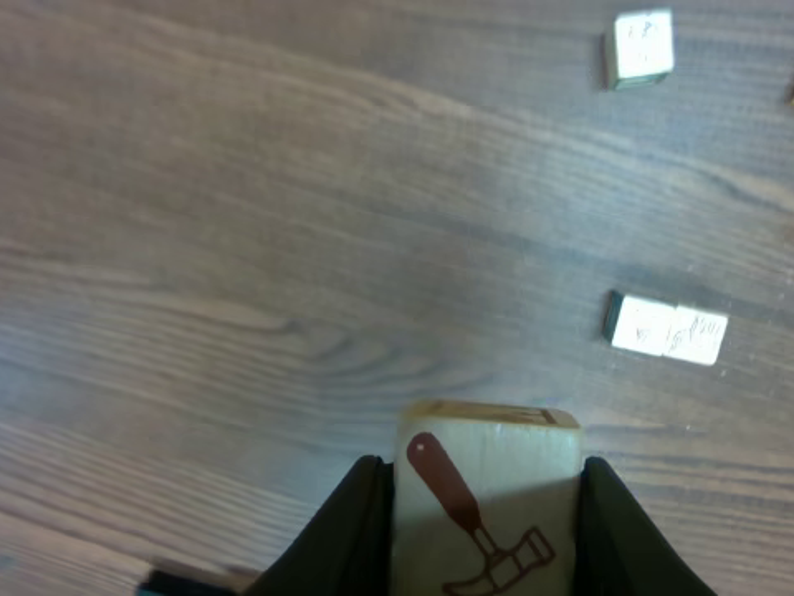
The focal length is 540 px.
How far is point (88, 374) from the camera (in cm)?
35.9
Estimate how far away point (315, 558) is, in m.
0.068
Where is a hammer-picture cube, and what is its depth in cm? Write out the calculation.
Location: (487, 464)
Edge pixels: (396, 497), (576, 503)
Size in the image = √((576 − 396)² + (503 − 497)²) = 180 px
True size ≈ 2.8 cm
Depth = focal length × true size ÷ size in the image = 540 × 2.8 ÷ 180 = 8.4 cm
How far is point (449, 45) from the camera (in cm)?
31.8
